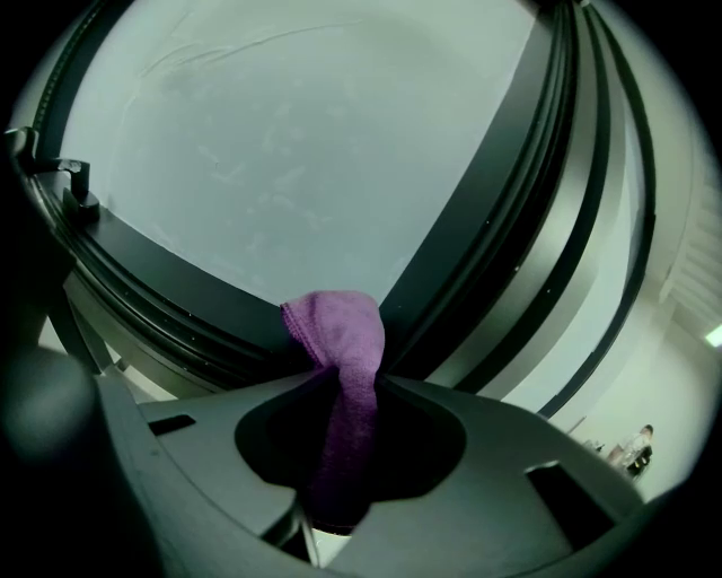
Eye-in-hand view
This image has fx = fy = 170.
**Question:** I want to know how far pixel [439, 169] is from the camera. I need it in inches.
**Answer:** Its depth is about 4.4 in.

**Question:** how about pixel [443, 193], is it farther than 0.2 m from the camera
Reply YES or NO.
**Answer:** NO.

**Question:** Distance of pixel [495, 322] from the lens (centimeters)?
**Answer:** Looks like 7.0 cm.

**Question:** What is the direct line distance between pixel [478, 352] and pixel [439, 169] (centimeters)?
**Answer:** About 13.2 cm.

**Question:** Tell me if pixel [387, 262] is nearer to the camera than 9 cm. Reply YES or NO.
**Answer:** NO.

